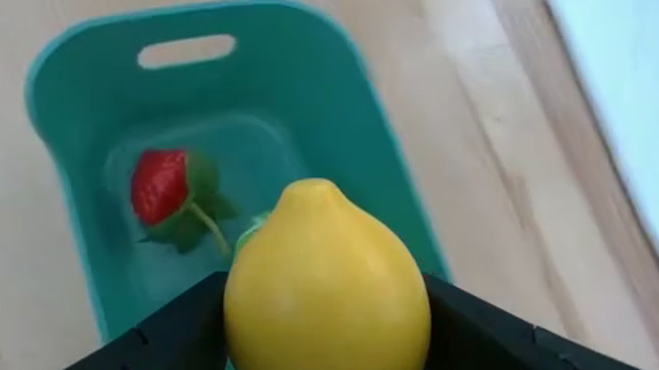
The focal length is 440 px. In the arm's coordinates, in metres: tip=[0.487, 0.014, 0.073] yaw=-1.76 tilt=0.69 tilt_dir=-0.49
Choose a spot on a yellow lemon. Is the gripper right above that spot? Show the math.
Yellow lemon: at (324, 326)
Spot straight below the gripper: (324, 295)
Offset right in the image ~ -0.008 m
Offset up in the image ~ -0.009 m
Image right, in the arm's axes = (cos(yaw), sin(yaw)) = (cos(-1.76), sin(-1.76)) = (-0.188, -0.982)
Image up, in the arm's axes = (-sin(yaw), cos(yaw)) = (0.982, -0.188)
Move = offset right * image right + offset up * image up = -0.008 * (-0.188, -0.982) + (-0.009) * (0.982, -0.188) = (-0.007, 0.010) m
Target = tip + move = (0.487, 0.014) + (-0.007, 0.010) = (0.480, 0.024) m
Distance to move = sqrt((-0.007)**2 + 0.010**2) = 0.012 m
Lined up (within 0.02 m)? 0.012 < 0.02, so yes
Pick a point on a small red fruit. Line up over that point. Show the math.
Small red fruit: at (159, 186)
Spot straight below the gripper: (324, 295)
Offset right in the image ~ -0.045 m
Offset up in the image ~ 0.042 m
Image right, in the arm's axes = (cos(yaw), sin(yaw)) = (cos(-1.76), sin(-1.76)) = (-0.188, -0.982)
Image up, in the arm's axes = (-sin(yaw), cos(yaw)) = (0.982, -0.188)
Move = offset right * image right + offset up * image up = -0.045 * (-0.188, -0.982) + 0.042 * (0.982, -0.188) = (0.050, 0.036) m
Target = tip + move = (0.487, 0.014) + (0.050, 0.036) = (0.537, 0.050) m
Distance to move = sqrt(0.050**2 + 0.036**2) = 0.062 m
Already lined up (within 0.02 m)? 0.062 >= 0.02, so no
